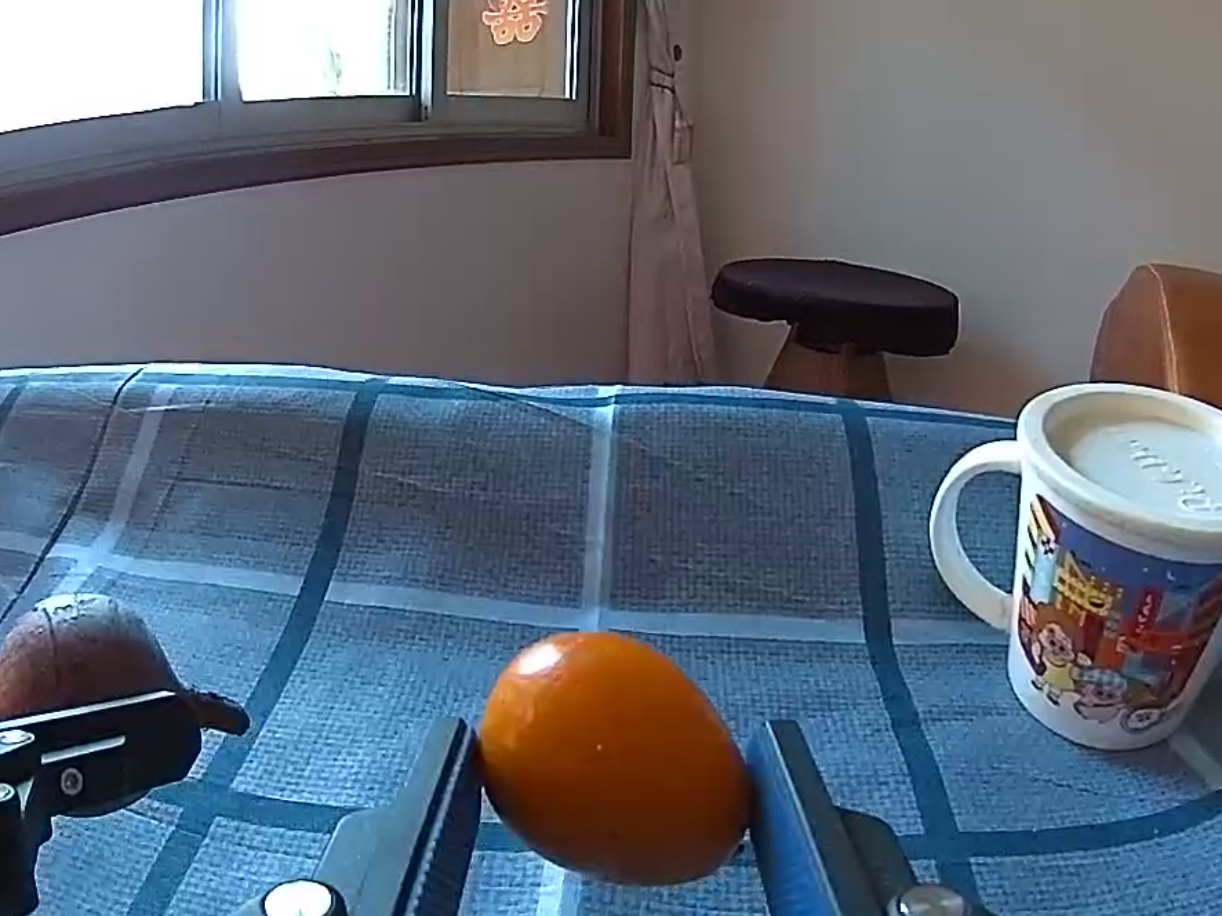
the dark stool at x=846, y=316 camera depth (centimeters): 183
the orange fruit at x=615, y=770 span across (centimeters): 4
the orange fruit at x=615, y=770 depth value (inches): 4
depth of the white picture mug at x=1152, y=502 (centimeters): 21
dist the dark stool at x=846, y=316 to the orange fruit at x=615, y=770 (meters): 1.88
